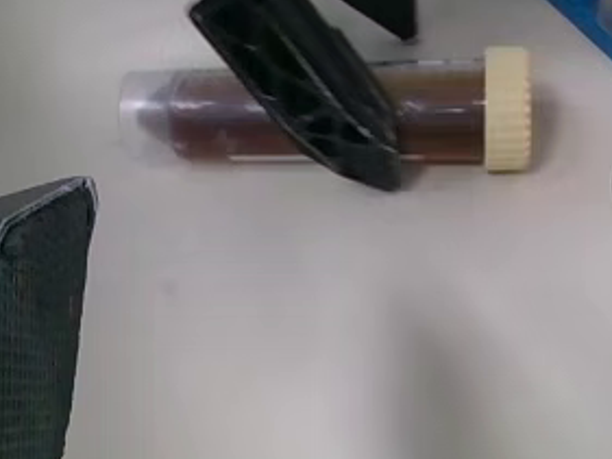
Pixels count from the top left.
- Estimate the camera's range to the spot at x=314, y=451. Give it in cm. No need to be exact.
- 19 centimeters
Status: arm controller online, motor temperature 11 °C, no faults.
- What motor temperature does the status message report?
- The motor temperature is reported as 11 °C.
- What's the length of the vector from the spot at x=414, y=44 to the maroon test tube at pixel x=445, y=116? Give it in cm. No need to be exact.
- 6 centimeters
- Is distance camera to the maroon test tube at pixel x=445, y=116 smaller than 50 centimeters? (yes/no)
- yes
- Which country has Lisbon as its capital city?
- Lisbon is the capital of Portugal.
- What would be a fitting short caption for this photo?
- Gripper over a capped tube
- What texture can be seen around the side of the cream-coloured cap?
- The side of the cap has a row of fine ridges.
- depth of the spot at x=86, y=114
Give it in cm. No need to be exact.
- 28 centimeters
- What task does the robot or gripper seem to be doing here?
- It seems to be picking up or putting down a capped tube on a pale surface.
